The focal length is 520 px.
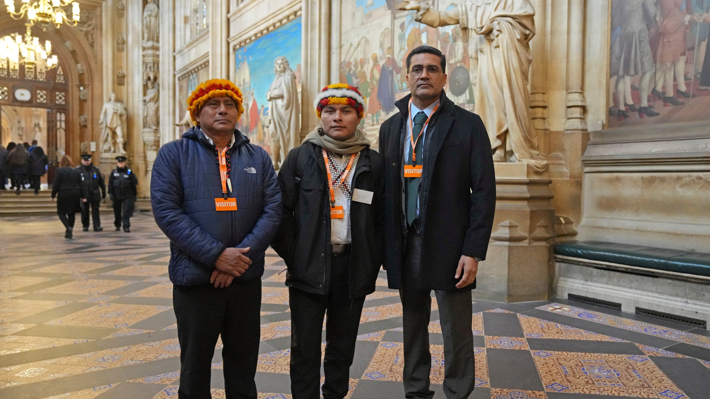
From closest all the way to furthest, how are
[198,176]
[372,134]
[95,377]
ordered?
[198,176]
[95,377]
[372,134]

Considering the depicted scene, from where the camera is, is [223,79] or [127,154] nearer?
[223,79]

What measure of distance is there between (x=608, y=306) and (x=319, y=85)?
7.45 meters

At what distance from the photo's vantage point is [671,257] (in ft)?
15.2

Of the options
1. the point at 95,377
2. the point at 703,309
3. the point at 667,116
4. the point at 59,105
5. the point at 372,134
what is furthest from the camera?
the point at 59,105

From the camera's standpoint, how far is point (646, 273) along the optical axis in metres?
4.76

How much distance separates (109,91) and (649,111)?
70.2 ft

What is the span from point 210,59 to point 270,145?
5.73 meters

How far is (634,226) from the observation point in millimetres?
5564

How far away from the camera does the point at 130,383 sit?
2974 millimetres

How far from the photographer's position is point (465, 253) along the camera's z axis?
7.99 ft

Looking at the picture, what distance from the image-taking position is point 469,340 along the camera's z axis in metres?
2.50

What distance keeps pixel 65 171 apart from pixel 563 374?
33.4 ft

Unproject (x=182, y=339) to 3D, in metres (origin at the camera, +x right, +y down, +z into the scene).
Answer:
(-0.76, 0.61, 2.26)

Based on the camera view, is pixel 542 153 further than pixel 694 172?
Yes

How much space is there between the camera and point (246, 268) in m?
2.23

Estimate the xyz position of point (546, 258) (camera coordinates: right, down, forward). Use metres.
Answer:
(1.97, 0.61, 5.40)

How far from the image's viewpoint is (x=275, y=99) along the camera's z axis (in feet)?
36.2

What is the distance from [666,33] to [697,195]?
5.51ft

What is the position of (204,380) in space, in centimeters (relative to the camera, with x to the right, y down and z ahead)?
(-67, 80, 228)

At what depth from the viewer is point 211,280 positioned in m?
2.18

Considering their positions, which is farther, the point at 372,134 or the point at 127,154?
the point at 127,154

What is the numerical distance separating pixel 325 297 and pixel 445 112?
1076 mm
